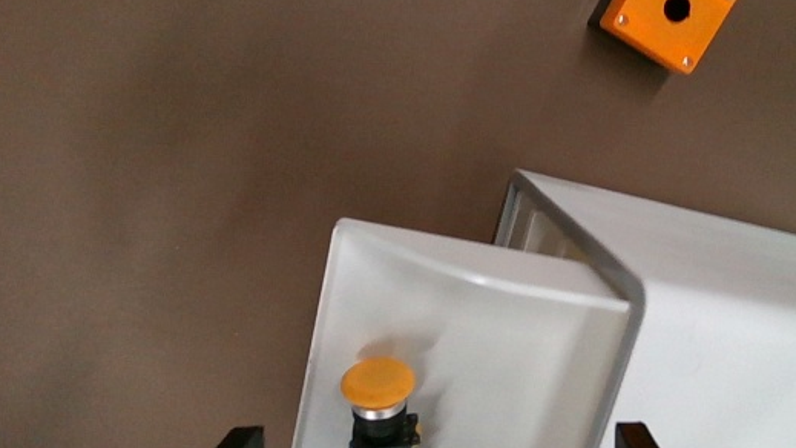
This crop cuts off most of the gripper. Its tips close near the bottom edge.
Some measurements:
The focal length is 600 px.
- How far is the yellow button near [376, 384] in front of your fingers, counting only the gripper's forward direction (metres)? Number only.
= 0.14
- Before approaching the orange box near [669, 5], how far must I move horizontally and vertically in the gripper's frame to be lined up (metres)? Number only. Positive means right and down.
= 0.16, -0.19
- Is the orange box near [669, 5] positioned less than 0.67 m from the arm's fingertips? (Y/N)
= Y
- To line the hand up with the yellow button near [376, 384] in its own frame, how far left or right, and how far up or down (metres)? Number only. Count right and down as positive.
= -0.04, 0.04
